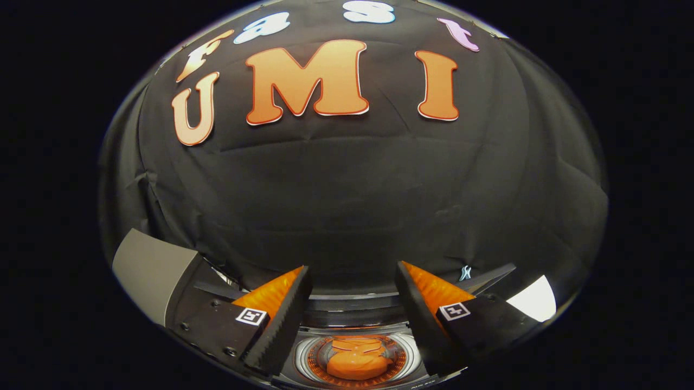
Looking at the spot at pixel <421, 106> and the spot at pixel <288, 206>, the one further back is the spot at pixel <288, 206>.
Looking at the spot at pixel <231, 166> and the spot at pixel <263, 293>, the one further back is the spot at pixel <231, 166>.
Looking at the spot at pixel <377, 196> and the spot at pixel <370, 248>, the one further back is the spot at pixel <370, 248>.
The spot at pixel <231, 166> lies at a distance from the spot at pixel <288, 206> of about 27.9 cm.
